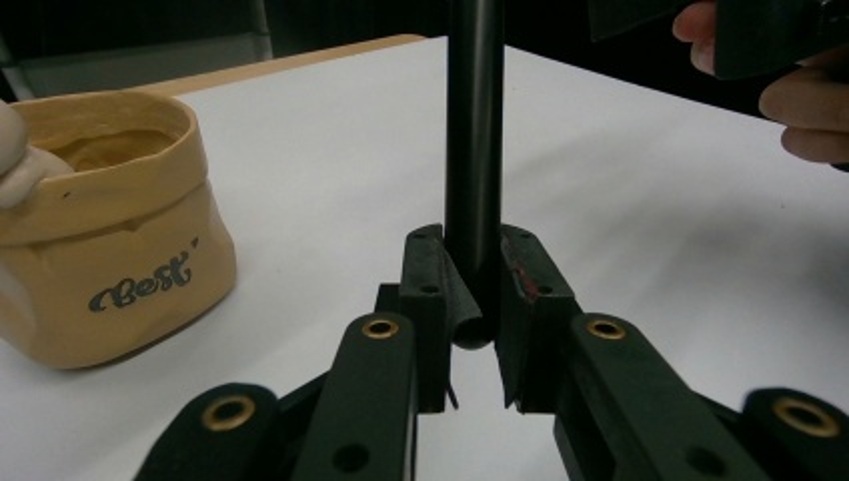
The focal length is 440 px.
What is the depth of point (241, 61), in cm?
164.0
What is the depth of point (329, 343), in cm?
17.8
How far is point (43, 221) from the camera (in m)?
0.124
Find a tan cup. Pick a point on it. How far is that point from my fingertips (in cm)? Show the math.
Where the fingertips would meet: pixel (462, 270), depth ≈ 11.4 cm
Tan cup: pixel (119, 255), depth ≈ 14.2 cm
Forward = object depth - fingertip depth = 14.2 - 11.4 = 2.8 cm
Right of the fingertips ≈ -11.0 cm
Down from the fingertips ≈ -0.3 cm
Distance = sqrt(forward^2 + right^2 + down^2) = sqrt(2.8^2 + (-11.0)^2 + (-0.3)^2) = 11.4 cm
